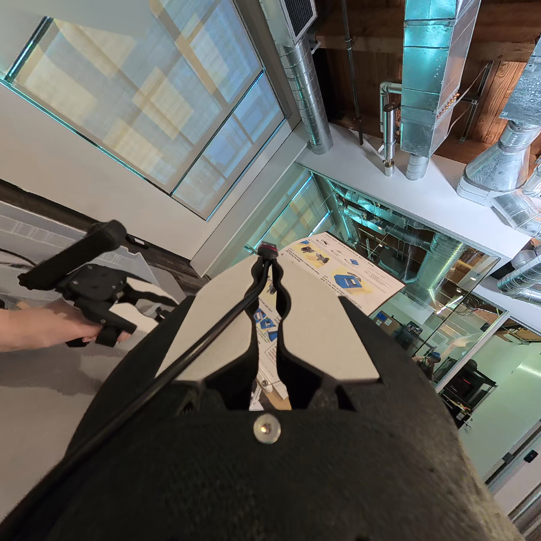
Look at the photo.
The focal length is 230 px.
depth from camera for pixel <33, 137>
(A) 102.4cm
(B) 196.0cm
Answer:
(B)
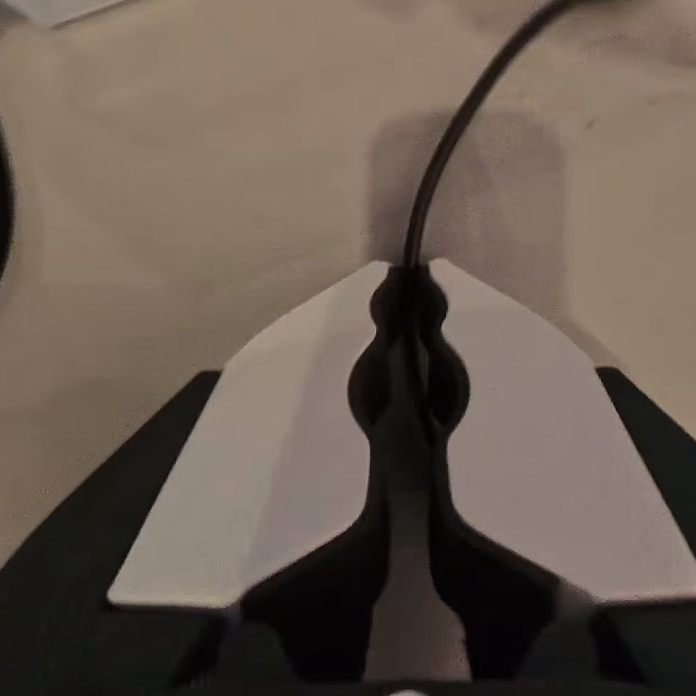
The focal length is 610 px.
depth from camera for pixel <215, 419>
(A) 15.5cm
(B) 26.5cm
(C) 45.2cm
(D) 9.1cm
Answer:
(D)
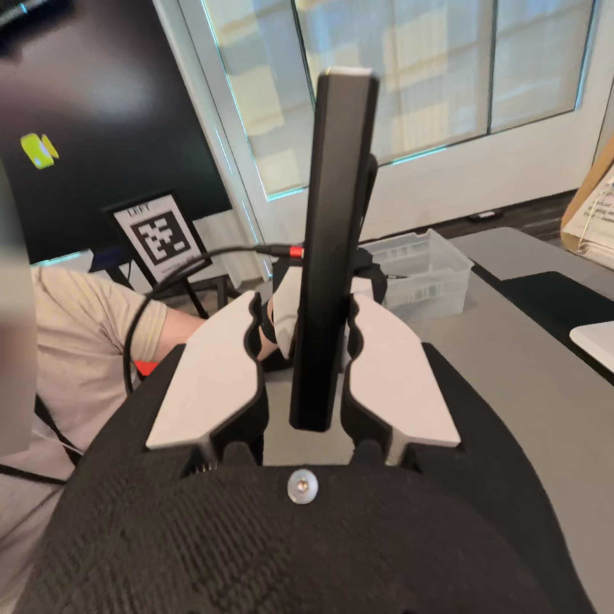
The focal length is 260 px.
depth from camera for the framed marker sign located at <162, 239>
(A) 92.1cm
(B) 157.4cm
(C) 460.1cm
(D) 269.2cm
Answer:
(A)
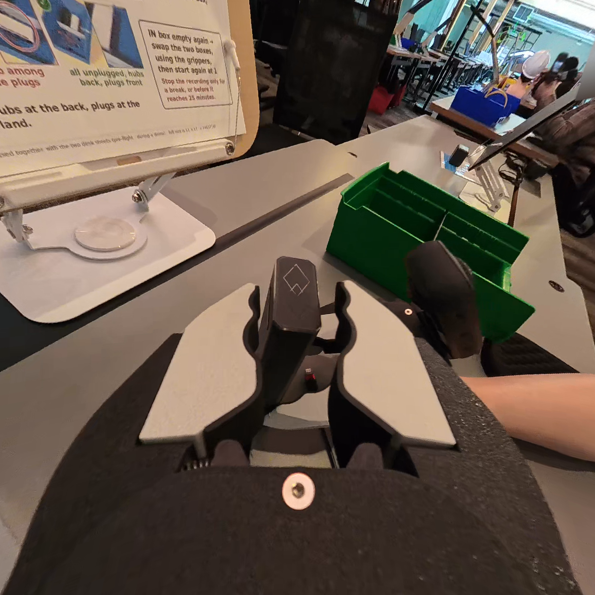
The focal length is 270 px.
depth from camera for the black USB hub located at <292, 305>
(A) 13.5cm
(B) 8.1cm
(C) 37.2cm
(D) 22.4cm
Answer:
(A)
